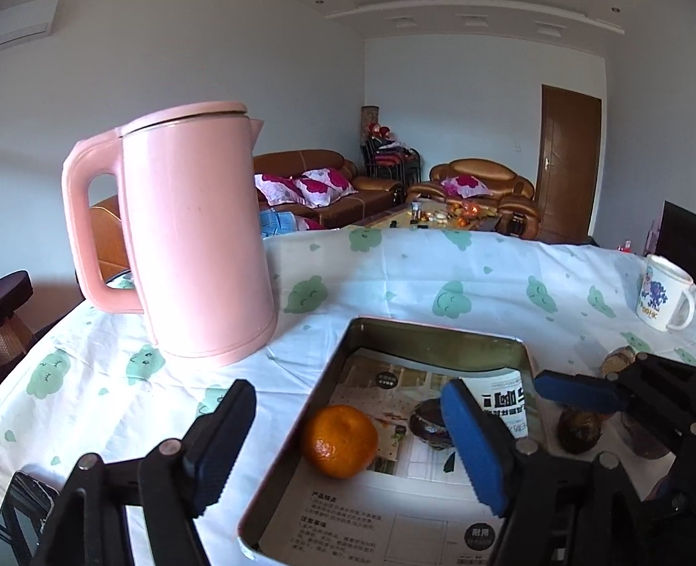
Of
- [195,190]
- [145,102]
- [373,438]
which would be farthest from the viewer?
[145,102]

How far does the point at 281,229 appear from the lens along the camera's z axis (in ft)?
4.92

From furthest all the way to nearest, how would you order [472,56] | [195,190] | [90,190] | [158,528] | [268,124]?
[472,56] → [268,124] → [90,190] → [195,190] → [158,528]

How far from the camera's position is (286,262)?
394mm

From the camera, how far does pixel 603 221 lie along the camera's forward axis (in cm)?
294.0

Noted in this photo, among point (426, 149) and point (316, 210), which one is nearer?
point (316, 210)

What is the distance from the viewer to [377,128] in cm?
401.1

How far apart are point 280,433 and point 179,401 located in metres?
0.10

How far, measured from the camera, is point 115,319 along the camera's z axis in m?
0.29

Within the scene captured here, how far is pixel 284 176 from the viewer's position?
2.73 metres

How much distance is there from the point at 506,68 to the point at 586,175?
176.3 cm

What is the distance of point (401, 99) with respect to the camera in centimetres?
391.0

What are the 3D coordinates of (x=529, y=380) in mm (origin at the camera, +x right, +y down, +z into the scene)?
(134, 70, 193)

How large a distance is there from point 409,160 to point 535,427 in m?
4.19

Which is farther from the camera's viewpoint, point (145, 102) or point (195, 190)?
point (145, 102)

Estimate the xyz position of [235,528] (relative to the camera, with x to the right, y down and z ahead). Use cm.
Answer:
(-6.6, 14.1, 13.0)

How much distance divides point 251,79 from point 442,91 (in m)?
2.59

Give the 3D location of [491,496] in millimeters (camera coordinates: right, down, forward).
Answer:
(36, 52, 57)

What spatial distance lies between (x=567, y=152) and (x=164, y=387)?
15.038 feet

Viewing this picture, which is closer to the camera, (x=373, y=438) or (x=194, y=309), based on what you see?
(x=373, y=438)

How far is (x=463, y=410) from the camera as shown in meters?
0.09

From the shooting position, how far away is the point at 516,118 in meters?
3.27

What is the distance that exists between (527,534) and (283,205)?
2298mm
